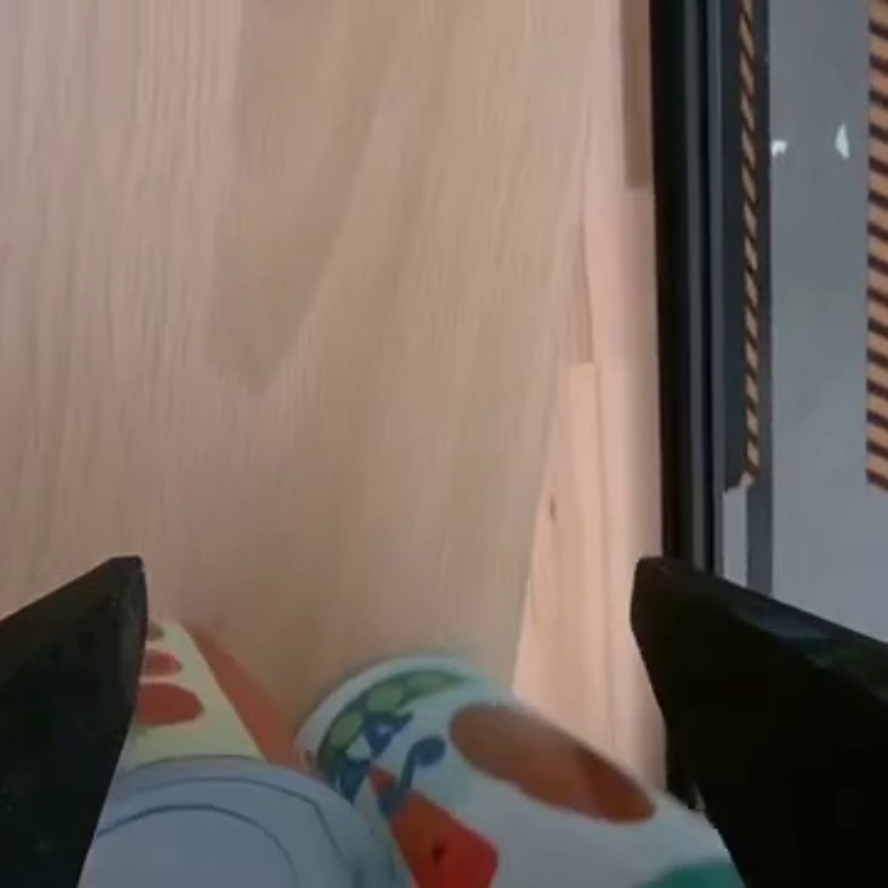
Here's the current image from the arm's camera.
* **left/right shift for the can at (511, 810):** right by 17 millimetres
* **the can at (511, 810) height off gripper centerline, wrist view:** down by 38 millimetres
